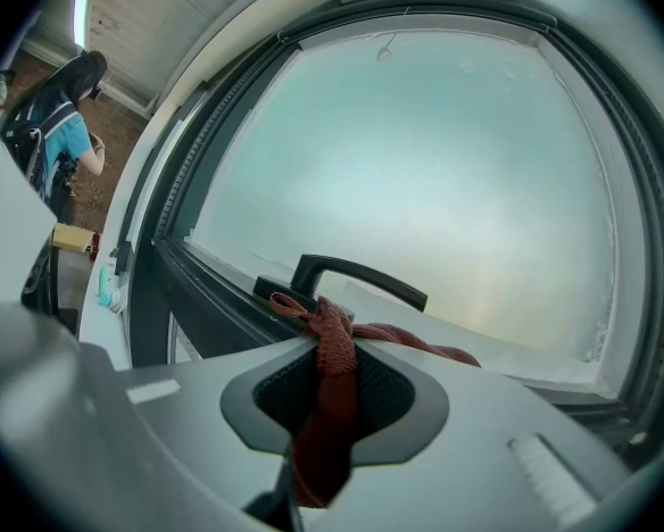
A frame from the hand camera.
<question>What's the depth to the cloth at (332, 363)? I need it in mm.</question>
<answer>roughly 87 millimetres</answer>
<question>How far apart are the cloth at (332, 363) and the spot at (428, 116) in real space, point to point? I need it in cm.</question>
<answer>roughly 29.6 centimetres</answer>
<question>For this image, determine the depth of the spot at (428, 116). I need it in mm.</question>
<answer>roughly 164 millimetres</answer>
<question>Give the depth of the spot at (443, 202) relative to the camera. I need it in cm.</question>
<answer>roughly 15.2 centimetres</answer>
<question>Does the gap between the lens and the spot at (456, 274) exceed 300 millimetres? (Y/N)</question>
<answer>N</answer>
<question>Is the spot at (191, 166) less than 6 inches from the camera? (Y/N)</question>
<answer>N</answer>
